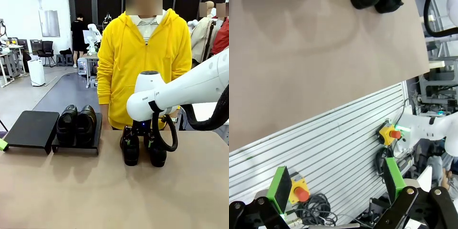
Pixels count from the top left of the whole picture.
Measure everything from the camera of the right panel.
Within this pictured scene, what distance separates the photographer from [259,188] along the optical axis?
48.0cm

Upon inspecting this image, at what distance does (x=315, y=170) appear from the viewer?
0.62m

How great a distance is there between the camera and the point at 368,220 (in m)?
0.79

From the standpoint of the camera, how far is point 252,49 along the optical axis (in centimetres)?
32.0

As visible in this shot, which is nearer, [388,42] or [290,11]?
[290,11]

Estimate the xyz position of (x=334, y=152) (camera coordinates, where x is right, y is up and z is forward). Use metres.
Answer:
(-0.036, -0.148, 0.666)

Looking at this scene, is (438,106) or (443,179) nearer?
(443,179)

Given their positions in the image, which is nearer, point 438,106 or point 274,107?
point 274,107

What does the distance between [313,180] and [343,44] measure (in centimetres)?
48.6

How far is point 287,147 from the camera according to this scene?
0.54 meters

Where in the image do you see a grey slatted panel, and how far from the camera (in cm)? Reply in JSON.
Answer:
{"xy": [338, 138], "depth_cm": 67.4}

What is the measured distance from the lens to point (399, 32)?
662mm

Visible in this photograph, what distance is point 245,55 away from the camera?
0.31 meters

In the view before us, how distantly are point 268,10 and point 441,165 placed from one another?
2.65 m

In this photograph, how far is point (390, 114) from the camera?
0.88 m

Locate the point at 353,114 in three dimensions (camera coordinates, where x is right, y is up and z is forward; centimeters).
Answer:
(4.3, 0.1, 71.5)

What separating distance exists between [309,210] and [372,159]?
1.294ft

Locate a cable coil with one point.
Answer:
[319, 209]

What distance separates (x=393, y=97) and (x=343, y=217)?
0.66 metres
